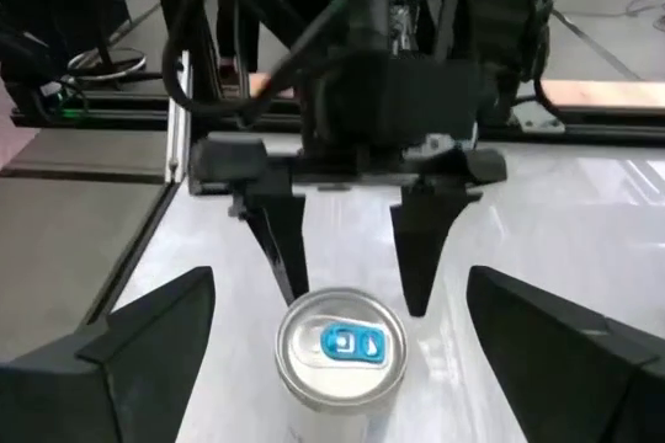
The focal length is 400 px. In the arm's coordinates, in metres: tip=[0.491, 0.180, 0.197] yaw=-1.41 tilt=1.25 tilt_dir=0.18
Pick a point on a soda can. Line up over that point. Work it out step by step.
Soda can: pixel (341, 357)
Going straight down, the gripper lands at: (346, 396)
Offset right in the picture ≈ -0.001 m
Offset up in the picture ≈ 0.014 m
Picture right, in the arm's axes = (cos(yaw), sin(yaw)) = (cos(-1.41), sin(-1.41)) = (0.160, -0.987)
Picture up, in the arm's axes = (-sin(yaw), cos(yaw)) = (0.987, 0.160)
Move = offset right × picture right + offset up × picture up = -0.001 × (0.160, -0.987) + 0.014 × (0.987, 0.160) = (0.014, 0.003) m
Target = tip + move = (0.491, 0.180) + (0.014, 0.003) = (0.505, 0.183) m
Distance to move = √(0.014² + 0.003²) = 0.014 m
Lined up before moving (within 0.02 m)? 0.014 < 0.02, so yes
